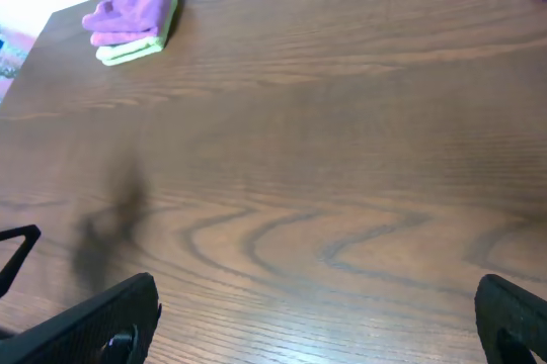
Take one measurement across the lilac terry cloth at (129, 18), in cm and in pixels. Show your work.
Physical size ≈ 14.7 cm
Opposite edges: (83, 18), (165, 18)
Size in the image = 165 - 83 = 82 px
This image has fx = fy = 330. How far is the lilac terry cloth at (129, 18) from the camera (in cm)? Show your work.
Depth = focal length * physical size / size in the image = 330 * 14.7 / 82 = 59.2 cm
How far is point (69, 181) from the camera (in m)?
0.55
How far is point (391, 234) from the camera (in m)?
0.32
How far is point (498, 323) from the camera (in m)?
0.08
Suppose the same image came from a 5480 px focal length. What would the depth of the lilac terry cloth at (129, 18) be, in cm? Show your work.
Depth = focal length * physical size / size in the image = 5480 * 14.7 / 82 = 982.4 cm
